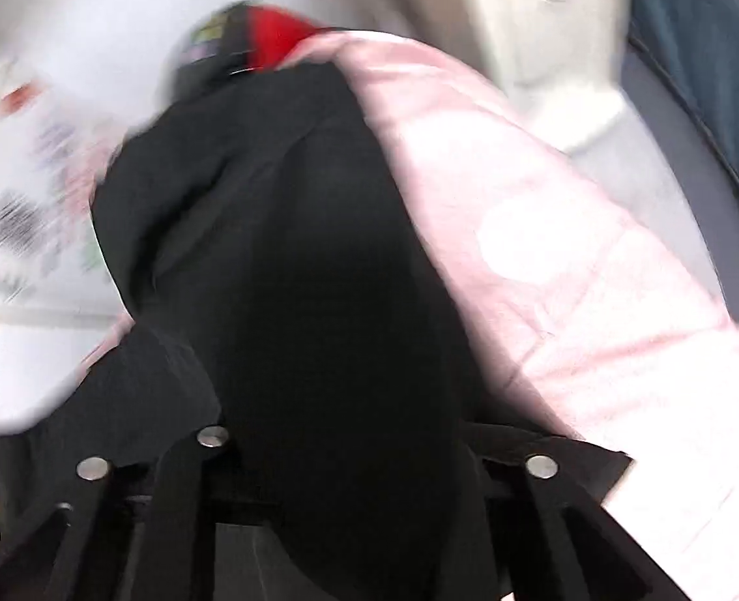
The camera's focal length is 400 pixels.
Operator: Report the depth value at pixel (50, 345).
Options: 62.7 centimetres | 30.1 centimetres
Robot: 62.7 centimetres
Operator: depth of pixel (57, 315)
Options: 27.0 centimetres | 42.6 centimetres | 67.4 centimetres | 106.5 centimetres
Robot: 67.4 centimetres
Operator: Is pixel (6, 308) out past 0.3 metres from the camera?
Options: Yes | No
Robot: Yes
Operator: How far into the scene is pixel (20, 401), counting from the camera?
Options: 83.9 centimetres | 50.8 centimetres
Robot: 50.8 centimetres
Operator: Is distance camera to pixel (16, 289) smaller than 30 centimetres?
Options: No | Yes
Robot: No
